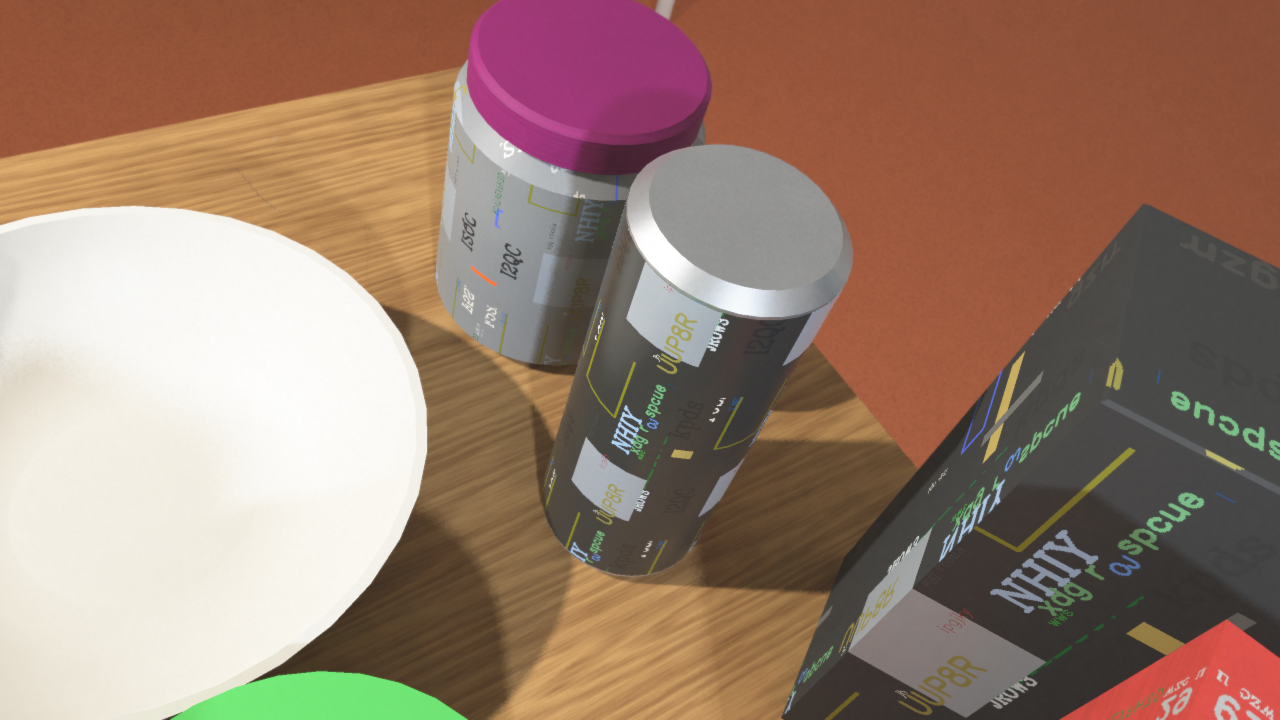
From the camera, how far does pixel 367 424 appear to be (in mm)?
300

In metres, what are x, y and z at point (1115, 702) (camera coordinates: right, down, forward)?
(0.079, 0.057, 0.169)

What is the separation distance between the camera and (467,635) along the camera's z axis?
292mm

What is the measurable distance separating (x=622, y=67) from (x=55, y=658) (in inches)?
8.57

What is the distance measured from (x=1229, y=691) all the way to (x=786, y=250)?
4.60 inches

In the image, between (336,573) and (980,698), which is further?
(336,573)

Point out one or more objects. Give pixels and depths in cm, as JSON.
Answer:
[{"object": "jar", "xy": [555, 161], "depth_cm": 28.2}]

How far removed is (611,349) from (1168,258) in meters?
0.120

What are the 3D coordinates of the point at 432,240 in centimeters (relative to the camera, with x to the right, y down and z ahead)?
(-7.8, -4.5, 38.0)

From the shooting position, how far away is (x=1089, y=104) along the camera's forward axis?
6.521 feet

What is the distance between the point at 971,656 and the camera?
0.772 ft

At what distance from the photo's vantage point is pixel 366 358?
0.305m

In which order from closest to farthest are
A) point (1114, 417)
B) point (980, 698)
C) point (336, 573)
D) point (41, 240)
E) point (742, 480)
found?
point (1114, 417) → point (980, 698) → point (336, 573) → point (41, 240) → point (742, 480)

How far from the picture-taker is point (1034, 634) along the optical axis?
220mm

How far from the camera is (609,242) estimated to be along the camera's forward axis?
304 millimetres

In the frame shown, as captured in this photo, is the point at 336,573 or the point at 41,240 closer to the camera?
the point at 336,573

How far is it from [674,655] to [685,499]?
0.189 feet

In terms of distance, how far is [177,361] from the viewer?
316 mm
